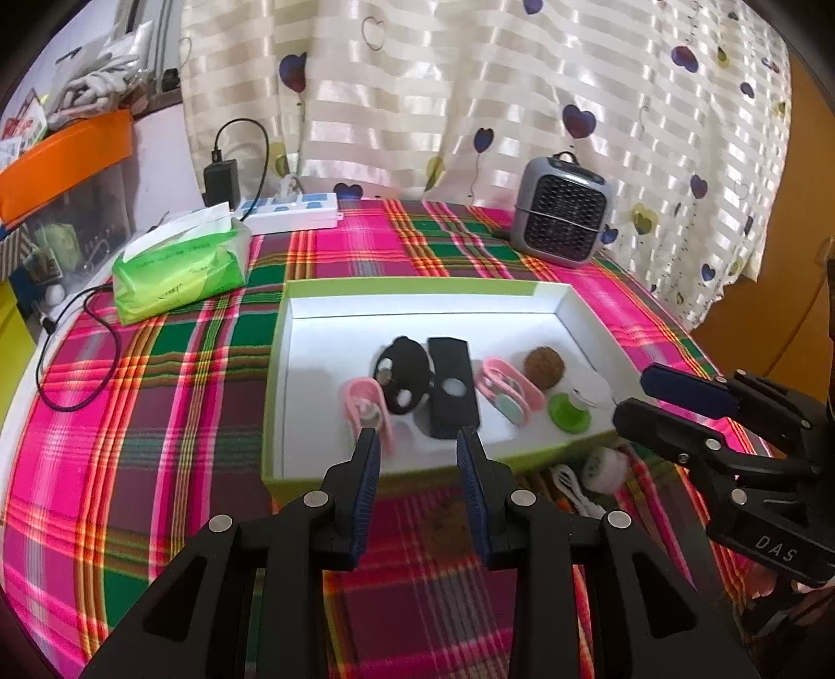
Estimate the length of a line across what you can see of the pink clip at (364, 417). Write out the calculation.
Real span ~ 2.1 cm
Opposite edges: (349, 422), (387, 412)
Span in the image = sqrt((387 - 349)**2 + (422 - 412)**2) = 39 px
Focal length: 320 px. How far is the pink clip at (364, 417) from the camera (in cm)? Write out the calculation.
Depth = focal length * real span / span in the image = 320 * 2.1 / 39 = 17.2 cm
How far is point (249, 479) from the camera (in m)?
0.14
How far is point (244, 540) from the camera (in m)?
0.06
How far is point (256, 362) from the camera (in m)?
0.20
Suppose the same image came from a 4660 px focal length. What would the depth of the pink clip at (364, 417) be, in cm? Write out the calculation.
Depth = focal length * real span / span in the image = 4660 * 2.1 / 39 = 250.9 cm
